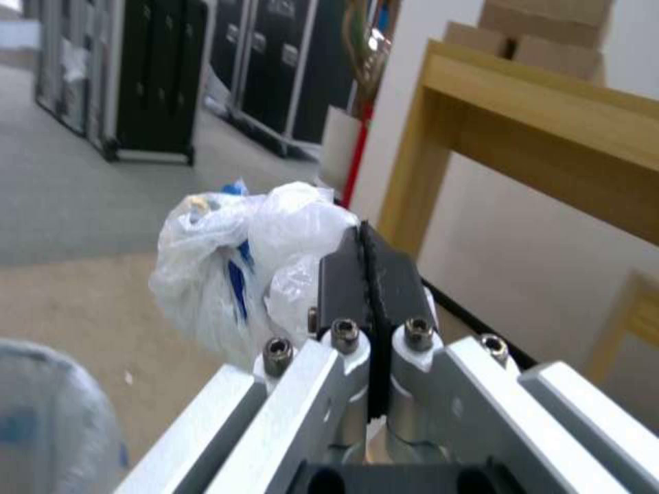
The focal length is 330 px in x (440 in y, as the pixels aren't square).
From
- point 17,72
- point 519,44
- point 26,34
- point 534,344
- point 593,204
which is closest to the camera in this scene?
point 519,44

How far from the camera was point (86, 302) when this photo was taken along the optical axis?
2.994 ft

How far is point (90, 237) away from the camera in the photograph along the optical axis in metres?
1.145

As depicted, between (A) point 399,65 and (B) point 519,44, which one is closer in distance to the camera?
(B) point 519,44

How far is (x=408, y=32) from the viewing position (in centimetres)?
169.0

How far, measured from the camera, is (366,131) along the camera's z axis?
6.743 feet

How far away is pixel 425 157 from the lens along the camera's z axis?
3.843 ft

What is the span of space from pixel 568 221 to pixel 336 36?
6.969ft

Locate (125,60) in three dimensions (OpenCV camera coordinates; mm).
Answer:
(-976, -662, 1568)

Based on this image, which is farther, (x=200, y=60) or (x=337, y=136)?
(x=337, y=136)

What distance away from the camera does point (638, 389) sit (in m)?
1.195

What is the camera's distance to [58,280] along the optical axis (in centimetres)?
94.2

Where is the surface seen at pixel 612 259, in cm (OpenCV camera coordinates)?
(106.2, 3.6, 123.8)

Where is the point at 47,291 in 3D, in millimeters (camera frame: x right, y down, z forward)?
(-775, 93, 902)

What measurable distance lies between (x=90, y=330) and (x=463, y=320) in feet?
4.698

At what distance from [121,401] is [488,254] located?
4.711 ft

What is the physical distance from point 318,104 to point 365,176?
4.073 feet

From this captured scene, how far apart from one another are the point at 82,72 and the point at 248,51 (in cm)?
155.0

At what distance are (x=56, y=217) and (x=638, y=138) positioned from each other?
170.5 cm

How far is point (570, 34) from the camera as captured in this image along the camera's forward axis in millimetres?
827

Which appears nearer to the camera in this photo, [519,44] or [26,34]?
[519,44]

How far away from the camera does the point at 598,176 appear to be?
981 millimetres

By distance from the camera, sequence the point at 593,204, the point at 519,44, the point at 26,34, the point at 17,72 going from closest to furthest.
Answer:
1. the point at 519,44
2. the point at 593,204
3. the point at 26,34
4. the point at 17,72
